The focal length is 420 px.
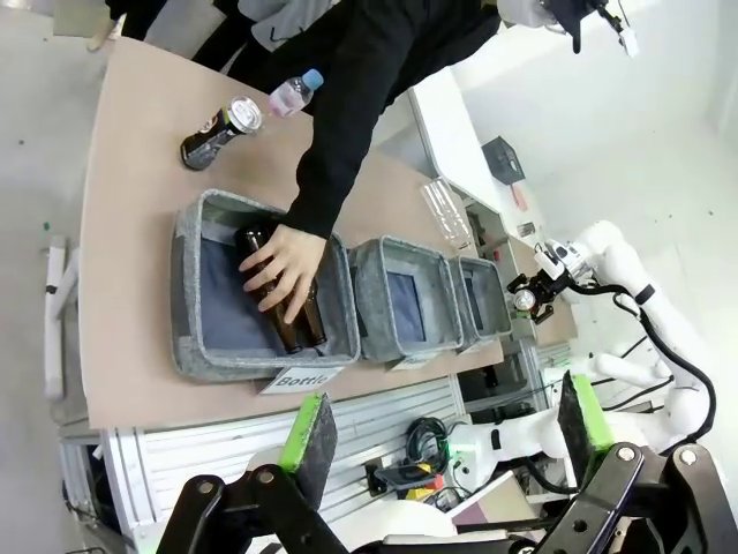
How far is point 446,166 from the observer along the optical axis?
1443mm

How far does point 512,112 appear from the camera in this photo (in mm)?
2459

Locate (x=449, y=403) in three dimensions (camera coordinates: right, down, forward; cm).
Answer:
(24.2, 36.5, 122.6)

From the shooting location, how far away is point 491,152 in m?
2.215

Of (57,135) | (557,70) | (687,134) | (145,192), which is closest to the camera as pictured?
(145,192)

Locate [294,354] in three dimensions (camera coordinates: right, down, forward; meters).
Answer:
(-0.115, 0.109, 0.627)

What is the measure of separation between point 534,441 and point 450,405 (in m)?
0.309

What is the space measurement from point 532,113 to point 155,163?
2.621 metres

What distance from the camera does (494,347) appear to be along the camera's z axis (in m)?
1.258

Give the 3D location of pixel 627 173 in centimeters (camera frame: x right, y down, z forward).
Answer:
(225.6, -96.1, 308.6)

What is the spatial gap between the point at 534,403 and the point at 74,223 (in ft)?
7.164

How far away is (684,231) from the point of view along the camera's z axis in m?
2.762

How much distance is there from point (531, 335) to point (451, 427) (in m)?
1.101

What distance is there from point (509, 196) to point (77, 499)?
2.446 metres

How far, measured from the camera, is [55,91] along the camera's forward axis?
1.106 metres

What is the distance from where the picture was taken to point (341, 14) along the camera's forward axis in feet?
2.627

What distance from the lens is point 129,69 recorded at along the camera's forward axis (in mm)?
524

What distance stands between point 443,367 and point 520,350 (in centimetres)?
127.6

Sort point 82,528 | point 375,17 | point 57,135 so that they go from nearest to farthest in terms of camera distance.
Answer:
point 375,17
point 82,528
point 57,135

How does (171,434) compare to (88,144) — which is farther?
(88,144)

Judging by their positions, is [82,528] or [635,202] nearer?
[82,528]

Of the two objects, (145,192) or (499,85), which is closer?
(145,192)

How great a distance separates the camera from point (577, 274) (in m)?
0.937
